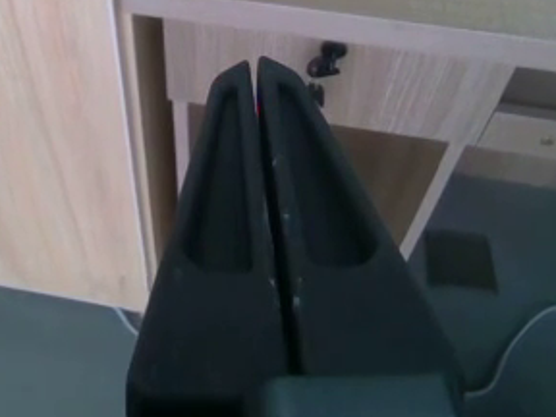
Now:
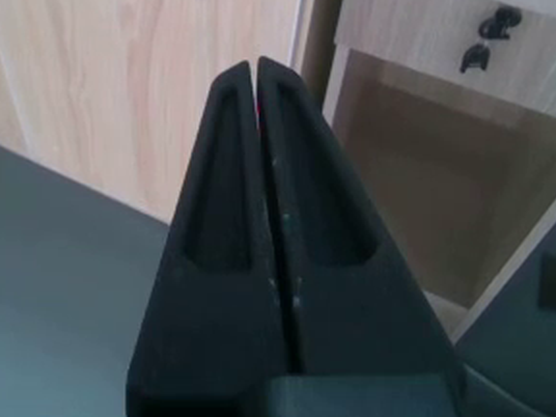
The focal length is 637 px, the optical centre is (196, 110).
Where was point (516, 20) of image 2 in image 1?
[342, 53]
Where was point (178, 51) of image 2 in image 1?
[6, 134]
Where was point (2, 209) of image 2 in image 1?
out of view
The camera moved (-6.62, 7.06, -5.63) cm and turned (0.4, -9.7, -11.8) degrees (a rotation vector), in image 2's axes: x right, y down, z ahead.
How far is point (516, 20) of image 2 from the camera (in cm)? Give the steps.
Match in image 1: (342, 53)
Lens distortion: small
Without the rotation = (342, 53) rotated by (-0.4, 9.7, 11.8) degrees = (469, 99)
Shift in y = 99 - 20 = 79 px
Pixels from centre = 99 - 110 = -11 px
Depth = (focal length * move down - pixels from centre * move ahead) / shift = (637 * 7.06 - (-11) * (-5.63)) / 79 = (4497.22 - 61.93) / 79 = 4435.29 / 79 = 56.1 cm
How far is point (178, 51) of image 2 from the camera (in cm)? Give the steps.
Match in image 1: (6, 134)
Lens distortion: small
Without the rotation = (6, 134) rotated by (-0.4, 9.7, 11.8) degrees = (117, 110)
Shift in x = 117 - 178 = -61 px
Pixels from centre = 117 - 196 = -79 px
Depth = (focal length * move right - pixels from centre * move ahead) / shift = (637 * (-6.62) - (-79) * (-5.63)) / (-61) = (-4216.94 - 444.77) / (-61) = -4661.71 / (-61) = 76.4 cm
